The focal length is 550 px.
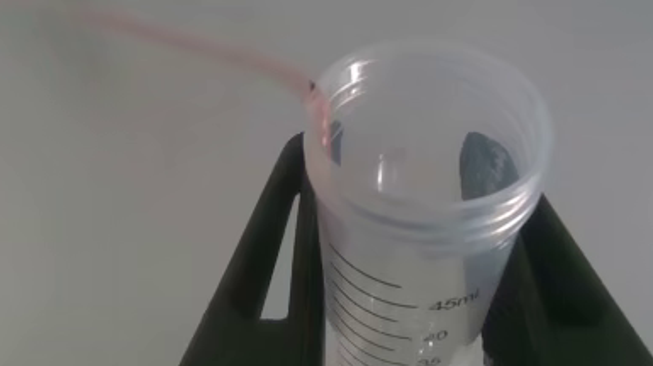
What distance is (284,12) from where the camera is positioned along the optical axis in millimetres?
246

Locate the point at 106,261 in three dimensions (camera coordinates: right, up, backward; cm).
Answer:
(-11.2, -4.0, -28.6)

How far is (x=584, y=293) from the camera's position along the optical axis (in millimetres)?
80

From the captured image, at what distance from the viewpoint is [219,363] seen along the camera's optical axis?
7.3cm

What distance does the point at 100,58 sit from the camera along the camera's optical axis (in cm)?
24.7

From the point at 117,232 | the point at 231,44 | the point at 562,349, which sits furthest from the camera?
the point at 117,232

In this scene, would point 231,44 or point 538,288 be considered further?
point 231,44

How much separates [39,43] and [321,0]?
0.124m

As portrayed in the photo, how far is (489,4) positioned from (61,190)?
221 mm

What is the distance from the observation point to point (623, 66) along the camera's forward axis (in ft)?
0.883

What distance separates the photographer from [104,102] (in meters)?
0.255

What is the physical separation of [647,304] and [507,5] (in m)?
0.208

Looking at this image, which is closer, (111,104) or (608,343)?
(608,343)

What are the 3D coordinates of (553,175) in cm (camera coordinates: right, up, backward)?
(12.2, 0.4, -28.9)

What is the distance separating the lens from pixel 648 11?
0.259 m

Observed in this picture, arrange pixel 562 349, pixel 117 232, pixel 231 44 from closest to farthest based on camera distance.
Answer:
pixel 562 349 < pixel 231 44 < pixel 117 232

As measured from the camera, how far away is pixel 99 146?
26.3cm

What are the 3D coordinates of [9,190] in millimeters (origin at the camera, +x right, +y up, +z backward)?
(-150, -4, -267)

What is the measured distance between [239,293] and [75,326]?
10.04 inches

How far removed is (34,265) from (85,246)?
0.028 meters

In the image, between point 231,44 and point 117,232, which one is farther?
point 117,232

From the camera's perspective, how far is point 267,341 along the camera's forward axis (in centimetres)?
7.5

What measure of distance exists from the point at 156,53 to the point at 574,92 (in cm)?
20.3
